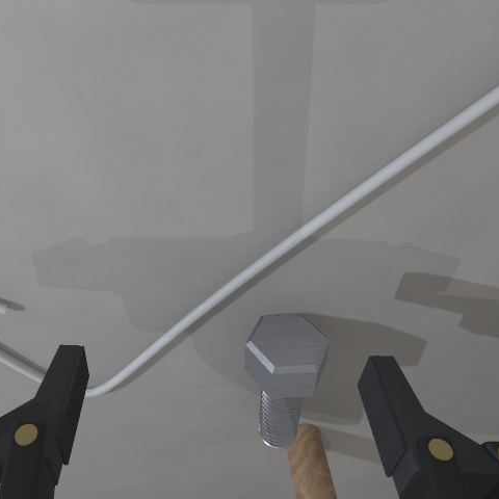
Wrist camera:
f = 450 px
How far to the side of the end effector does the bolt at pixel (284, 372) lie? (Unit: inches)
1.1 in to the right
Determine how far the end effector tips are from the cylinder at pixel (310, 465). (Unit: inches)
~6.2 in
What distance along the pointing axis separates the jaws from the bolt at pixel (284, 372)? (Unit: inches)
~1.4 in
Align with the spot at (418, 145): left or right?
right
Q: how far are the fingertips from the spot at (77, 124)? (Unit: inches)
~3.5 in
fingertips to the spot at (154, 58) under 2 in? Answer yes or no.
no
